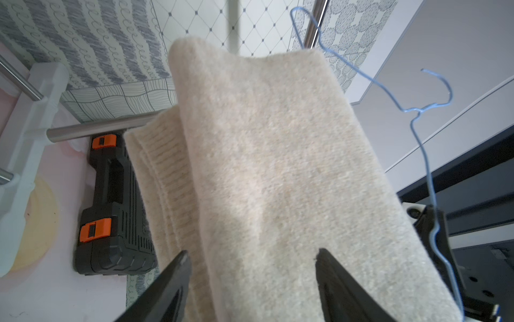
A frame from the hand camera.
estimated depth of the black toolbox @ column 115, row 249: 384 millimeters.
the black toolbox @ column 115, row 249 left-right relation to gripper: Left.
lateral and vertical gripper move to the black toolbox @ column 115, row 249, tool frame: 296 millimeters to the left, 251 millimeters down.
